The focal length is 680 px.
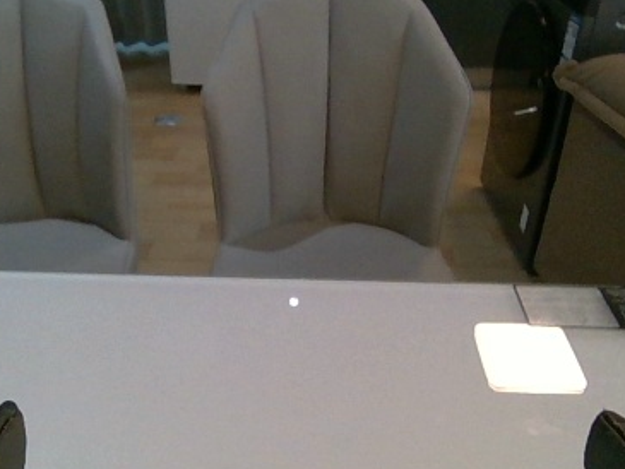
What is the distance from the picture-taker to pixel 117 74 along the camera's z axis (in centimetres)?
120.0

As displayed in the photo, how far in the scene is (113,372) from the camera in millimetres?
631

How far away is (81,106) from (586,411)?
3.192 feet

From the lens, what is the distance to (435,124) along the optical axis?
3.955ft

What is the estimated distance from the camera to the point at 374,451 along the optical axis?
56.1cm

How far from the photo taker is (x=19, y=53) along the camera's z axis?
1.212 meters

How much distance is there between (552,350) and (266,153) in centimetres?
73.2

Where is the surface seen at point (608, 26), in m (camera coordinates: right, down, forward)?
(0.720, -0.507, 1.770)

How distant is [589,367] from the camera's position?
669 millimetres

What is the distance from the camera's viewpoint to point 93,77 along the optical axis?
3.898 ft

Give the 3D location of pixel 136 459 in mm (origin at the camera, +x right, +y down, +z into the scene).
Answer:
(-144, 184, 537)

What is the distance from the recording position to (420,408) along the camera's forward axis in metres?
0.610

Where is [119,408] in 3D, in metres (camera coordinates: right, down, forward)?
(-0.173, 0.156, 0.589)

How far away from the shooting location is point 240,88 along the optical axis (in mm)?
1194
